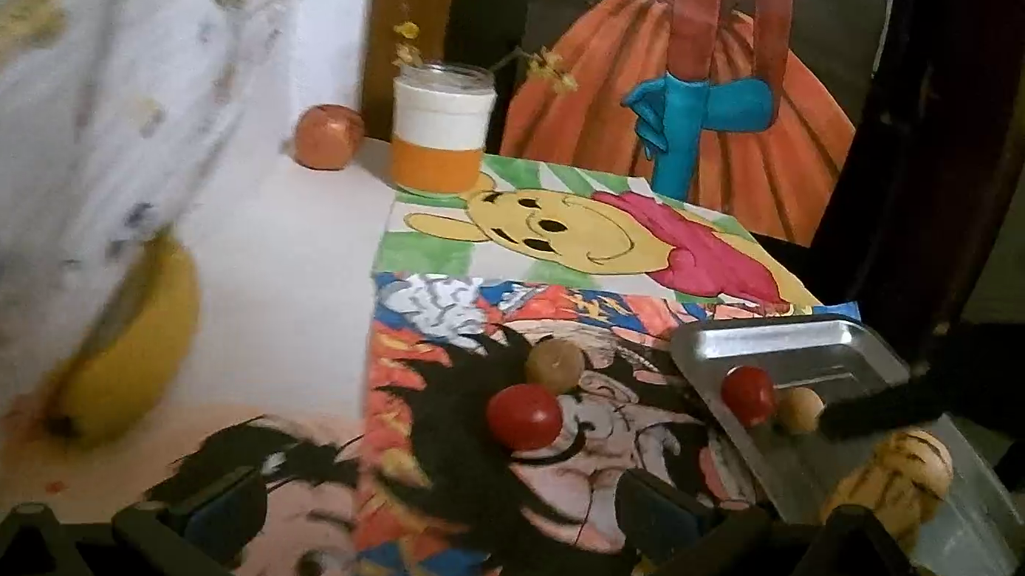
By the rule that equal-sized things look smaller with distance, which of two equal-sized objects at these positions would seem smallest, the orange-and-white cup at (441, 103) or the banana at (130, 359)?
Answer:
The orange-and-white cup.
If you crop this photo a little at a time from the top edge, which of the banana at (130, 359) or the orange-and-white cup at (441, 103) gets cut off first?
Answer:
The orange-and-white cup.
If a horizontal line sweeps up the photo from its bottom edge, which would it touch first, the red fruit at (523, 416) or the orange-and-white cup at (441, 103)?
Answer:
The red fruit.
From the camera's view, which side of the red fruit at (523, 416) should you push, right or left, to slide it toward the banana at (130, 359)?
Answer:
Right.
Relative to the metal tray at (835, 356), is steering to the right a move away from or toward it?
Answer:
Toward.
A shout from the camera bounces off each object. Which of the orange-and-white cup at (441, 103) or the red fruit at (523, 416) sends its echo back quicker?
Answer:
The red fruit.
